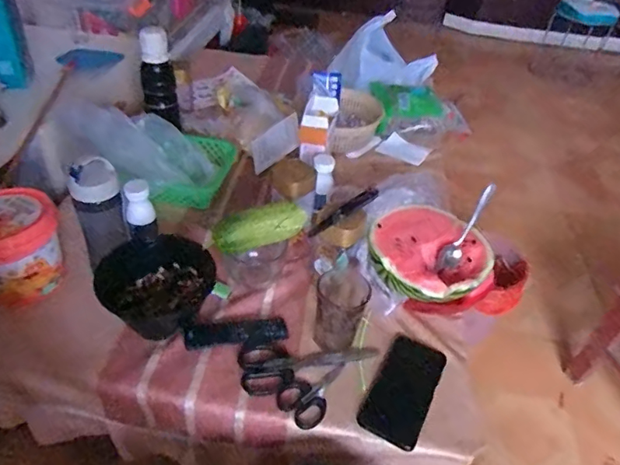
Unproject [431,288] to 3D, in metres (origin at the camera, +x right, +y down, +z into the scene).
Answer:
(0.170, 0.078, 0.697)

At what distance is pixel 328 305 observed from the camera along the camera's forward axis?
667mm

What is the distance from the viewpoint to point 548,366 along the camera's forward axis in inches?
47.94

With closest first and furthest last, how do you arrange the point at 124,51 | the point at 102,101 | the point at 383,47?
the point at 102,101, the point at 124,51, the point at 383,47

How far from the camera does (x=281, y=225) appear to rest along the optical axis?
0.725m

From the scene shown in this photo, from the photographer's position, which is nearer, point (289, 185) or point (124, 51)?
point (289, 185)

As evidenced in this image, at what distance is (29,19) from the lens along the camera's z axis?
125.4 centimetres

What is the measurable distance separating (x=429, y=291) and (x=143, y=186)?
484 mm

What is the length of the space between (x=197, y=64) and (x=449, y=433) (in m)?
1.222

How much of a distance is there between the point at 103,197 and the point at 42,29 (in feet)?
2.794

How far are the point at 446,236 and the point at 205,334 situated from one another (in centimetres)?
38.8

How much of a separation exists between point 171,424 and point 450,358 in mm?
403

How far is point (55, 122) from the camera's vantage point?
90.8cm

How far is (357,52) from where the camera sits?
48.05 inches

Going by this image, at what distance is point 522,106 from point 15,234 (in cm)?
223.1

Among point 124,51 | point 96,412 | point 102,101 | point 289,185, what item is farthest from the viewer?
point 124,51

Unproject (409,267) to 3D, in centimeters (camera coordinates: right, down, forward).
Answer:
(14.2, 5.1, 71.2)

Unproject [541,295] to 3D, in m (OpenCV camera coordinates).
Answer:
(0.593, 0.163, 1.286)

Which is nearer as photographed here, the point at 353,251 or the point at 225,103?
the point at 353,251

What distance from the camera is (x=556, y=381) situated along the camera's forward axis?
1199 millimetres

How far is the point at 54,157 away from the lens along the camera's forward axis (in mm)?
910

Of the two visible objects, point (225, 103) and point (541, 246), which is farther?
point (541, 246)

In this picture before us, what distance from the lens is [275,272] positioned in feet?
2.560
